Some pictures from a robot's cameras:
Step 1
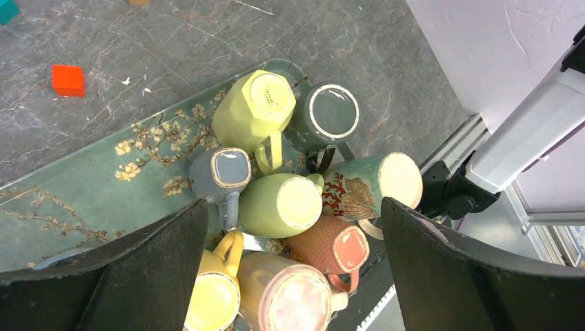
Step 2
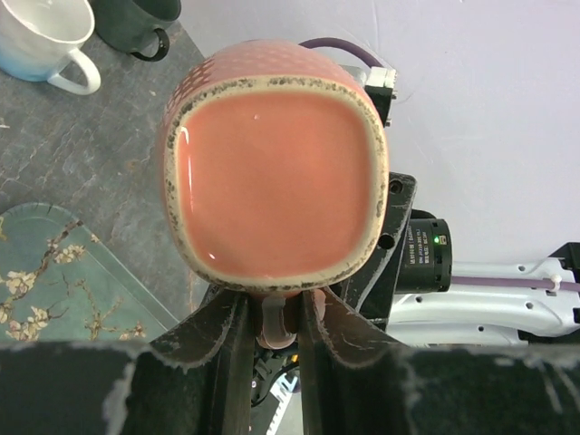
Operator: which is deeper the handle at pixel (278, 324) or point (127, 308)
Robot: point (127, 308)
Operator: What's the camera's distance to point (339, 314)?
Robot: 92 millimetres
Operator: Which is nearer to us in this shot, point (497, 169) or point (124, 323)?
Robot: point (124, 323)
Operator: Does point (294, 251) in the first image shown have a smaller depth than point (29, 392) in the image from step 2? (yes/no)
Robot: no
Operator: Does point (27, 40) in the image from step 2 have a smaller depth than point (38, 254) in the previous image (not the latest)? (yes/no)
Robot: no
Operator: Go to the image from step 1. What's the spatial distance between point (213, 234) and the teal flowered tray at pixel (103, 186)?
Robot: 136 millimetres
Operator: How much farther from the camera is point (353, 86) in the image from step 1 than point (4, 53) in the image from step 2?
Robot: 159 millimetres
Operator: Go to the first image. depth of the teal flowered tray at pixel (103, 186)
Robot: 333 millimetres
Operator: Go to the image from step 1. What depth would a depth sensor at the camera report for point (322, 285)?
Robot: 309 millimetres
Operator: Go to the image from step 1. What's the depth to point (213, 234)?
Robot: 377 millimetres
